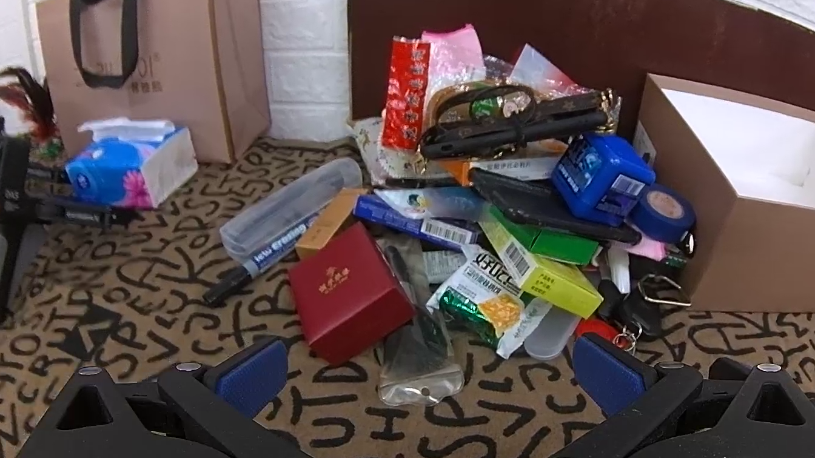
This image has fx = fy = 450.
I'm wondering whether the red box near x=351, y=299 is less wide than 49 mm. No
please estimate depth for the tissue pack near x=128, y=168 Around 393 mm
